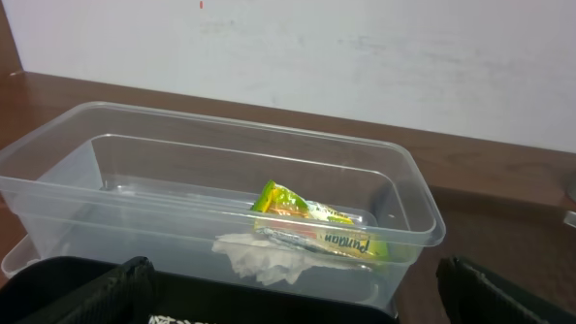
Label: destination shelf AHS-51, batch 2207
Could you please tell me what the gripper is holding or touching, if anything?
Nothing that can be seen.
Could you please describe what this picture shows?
A clear plastic container holding a shiny yellow-green packet and something white and crumpled sits on a dark brown surface, with a black object in front and a pale wall behind.
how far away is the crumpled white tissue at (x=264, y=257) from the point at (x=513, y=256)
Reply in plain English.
The crumpled white tissue at (x=264, y=257) lies at a distance from the point at (x=513, y=256) of about 28.7 cm.
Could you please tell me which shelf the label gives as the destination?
The label gives shelf AHS-51 as the destination.
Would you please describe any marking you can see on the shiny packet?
The packet has dark printed lettering on its yellow-green surface.
